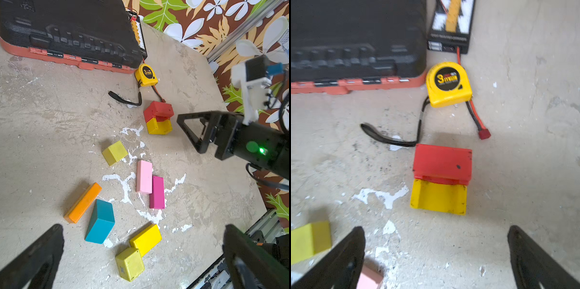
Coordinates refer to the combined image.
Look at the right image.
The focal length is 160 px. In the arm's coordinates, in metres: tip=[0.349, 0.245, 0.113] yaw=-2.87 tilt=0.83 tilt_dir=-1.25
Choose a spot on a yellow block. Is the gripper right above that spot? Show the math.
Yellow block: pixel (438, 199)
Where the gripper would land: (438, 223)
Error right in the picture ≈ 0.001 m
Error up in the picture ≈ 0.025 m
Picture right, in the arm's axes = (cos(yaw), sin(yaw)) = (cos(-2.87), sin(-2.87)) = (-0.963, -0.268)
Picture up, in the arm's axes = (-sin(yaw), cos(yaw)) = (0.268, -0.963)
Move = error right * picture right + error up * picture up = 0.001 * (-0.963, -0.268) + 0.025 * (0.268, -0.963) = (0.006, -0.024) m
Target = tip + move = (0.349, 0.245) + (0.006, -0.024) = (0.355, 0.221) m
Distance to move = sqrt(0.006^2 + (-0.024)^2) = 0.025 m
Lined up (within 0.02 m)? 0.025 >= 0.02, so no
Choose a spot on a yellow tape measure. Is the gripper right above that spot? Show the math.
Yellow tape measure: pixel (448, 85)
Where the gripper would land: (438, 223)
Error right in the picture ≈ 0.017 m
Error up in the picture ≈ 0.158 m
Picture right, in the arm's axes = (cos(yaw), sin(yaw)) = (cos(-2.87), sin(-2.87)) = (-0.963, -0.268)
Picture up, in the arm's axes = (-sin(yaw), cos(yaw)) = (0.268, -0.963)
Move = error right * picture right + error up * picture up = 0.017 * (-0.963, -0.268) + 0.158 * (0.268, -0.963) = (0.026, -0.157) m
Target = tip + move = (0.349, 0.245) + (0.026, -0.157) = (0.375, 0.088) m
Distance to move = sqrt(0.026^2 + (-0.157)^2) = 0.159 m
Lined up (within 0.02 m)? 0.159 >= 0.02, so no
